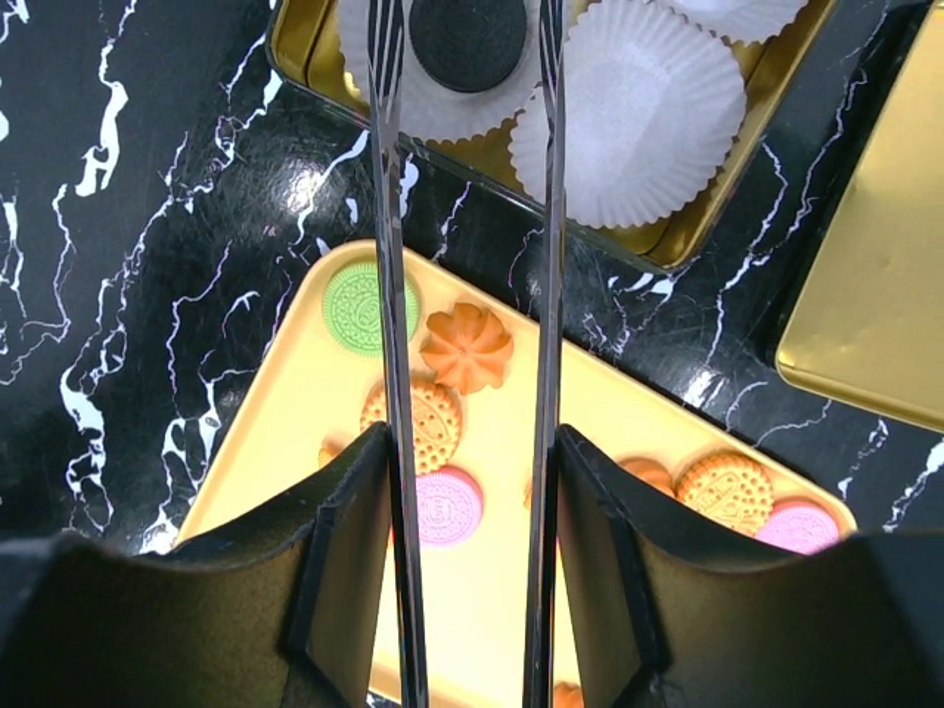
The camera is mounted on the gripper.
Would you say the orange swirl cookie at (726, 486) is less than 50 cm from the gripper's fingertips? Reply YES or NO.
YES.
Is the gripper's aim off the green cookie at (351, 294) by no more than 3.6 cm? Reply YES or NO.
NO.
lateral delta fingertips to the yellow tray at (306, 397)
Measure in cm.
Left: 8.1 cm.
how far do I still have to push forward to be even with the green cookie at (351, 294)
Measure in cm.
Approx. 10.8 cm.
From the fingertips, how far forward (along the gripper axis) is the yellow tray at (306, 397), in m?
Approx. 0.085 m.
